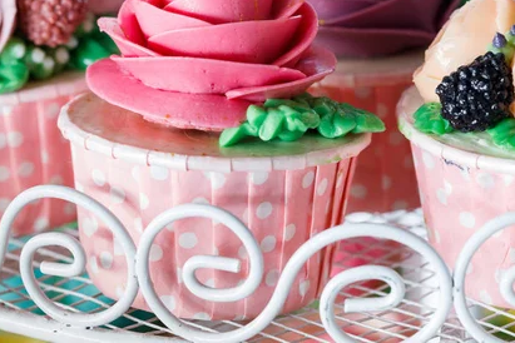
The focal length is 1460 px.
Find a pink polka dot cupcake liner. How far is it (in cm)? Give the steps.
Pixel: (203, 178)
Endpoints: (75, 175), (338, 223)
Span in the image = √((338 − 75)² + (223 − 175)²) = 267 px
Real span ≈ 5.5 cm
Depth = focal length × real span ÷ span in the image = 1460 × 5.5 ÷ 267 = 30.1 cm
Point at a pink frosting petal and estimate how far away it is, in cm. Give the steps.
Pixel: (202, 74)
Endpoints: (112, 59), (302, 76)
Span in the image = √((302 − 112)² + (76 − 59)²) = 191 px
Real span ≈ 3.9 cm
Depth = focal length × real span ÷ span in the image = 1460 × 3.9 ÷ 191 = 29.8 cm
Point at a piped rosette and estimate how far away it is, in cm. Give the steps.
Pixel: (211, 43)
Endpoints: (88, 78), (316, 15)
Span in the image = √((316 − 88)² + (78 − 15)²) = 237 px
Real span ≈ 4.9 cm
Depth = focal length × real span ÷ span in the image = 1460 × 4.9 ÷ 237 = 30.2 cm
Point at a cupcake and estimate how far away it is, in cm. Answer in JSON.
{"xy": [214, 130], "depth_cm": 29.8}
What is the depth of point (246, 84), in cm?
29.8
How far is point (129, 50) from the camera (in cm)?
30.5
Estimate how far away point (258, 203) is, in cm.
29.6
